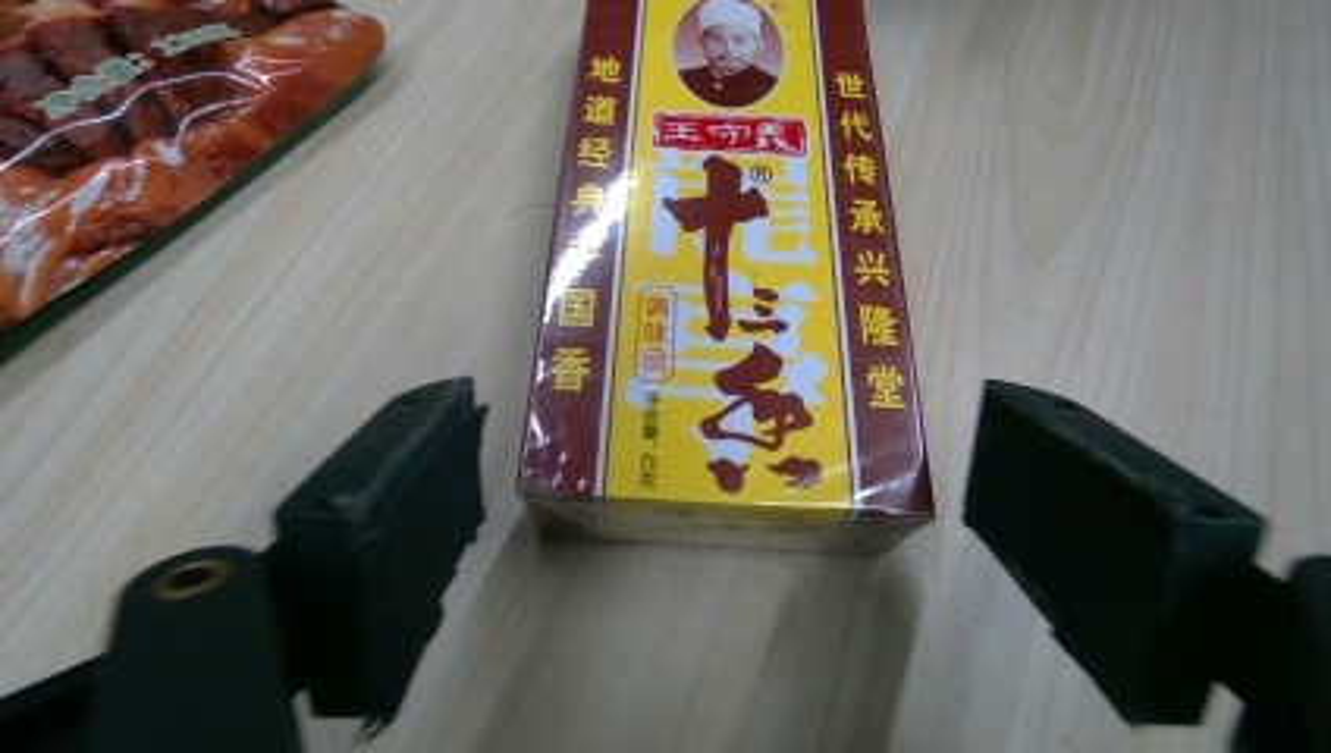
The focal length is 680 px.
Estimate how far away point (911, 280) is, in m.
0.141
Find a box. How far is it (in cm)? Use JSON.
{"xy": [726, 431], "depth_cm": 9.9}
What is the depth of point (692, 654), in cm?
10.8
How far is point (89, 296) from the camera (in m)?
0.131
